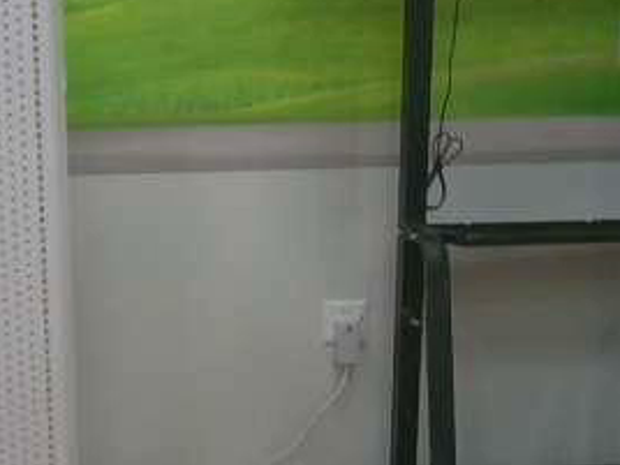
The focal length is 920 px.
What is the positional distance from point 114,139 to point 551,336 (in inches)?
37.49

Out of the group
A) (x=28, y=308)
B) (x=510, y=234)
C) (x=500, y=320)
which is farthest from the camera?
(x=500, y=320)

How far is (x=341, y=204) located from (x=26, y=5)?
0.806 m

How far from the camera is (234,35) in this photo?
5.704ft

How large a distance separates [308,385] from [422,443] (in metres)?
0.260

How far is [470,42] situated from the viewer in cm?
182.6

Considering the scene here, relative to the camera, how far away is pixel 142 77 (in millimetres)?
1711

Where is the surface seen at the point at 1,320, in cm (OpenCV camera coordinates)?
(-41.9, 11.8, 118.9)

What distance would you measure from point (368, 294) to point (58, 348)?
769 mm

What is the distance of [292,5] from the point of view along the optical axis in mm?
1754

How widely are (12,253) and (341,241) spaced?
0.777 metres

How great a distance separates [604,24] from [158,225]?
36.16 inches

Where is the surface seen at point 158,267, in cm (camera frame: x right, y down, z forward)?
(-29.4, 6.7, 175.1)

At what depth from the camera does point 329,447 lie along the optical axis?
6.081ft

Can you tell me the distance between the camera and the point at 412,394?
1727mm

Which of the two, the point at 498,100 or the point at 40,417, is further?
the point at 498,100

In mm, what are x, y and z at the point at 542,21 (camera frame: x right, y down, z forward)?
(422, -387, 1849)

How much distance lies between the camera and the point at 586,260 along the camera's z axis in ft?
6.285

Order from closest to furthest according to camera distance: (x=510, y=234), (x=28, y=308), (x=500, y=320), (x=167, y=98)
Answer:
(x=28, y=308)
(x=510, y=234)
(x=167, y=98)
(x=500, y=320)

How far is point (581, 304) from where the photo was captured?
192.3 cm

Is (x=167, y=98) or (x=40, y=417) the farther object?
(x=167, y=98)

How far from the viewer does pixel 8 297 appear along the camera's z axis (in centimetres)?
119.0

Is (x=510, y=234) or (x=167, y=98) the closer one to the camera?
(x=510, y=234)
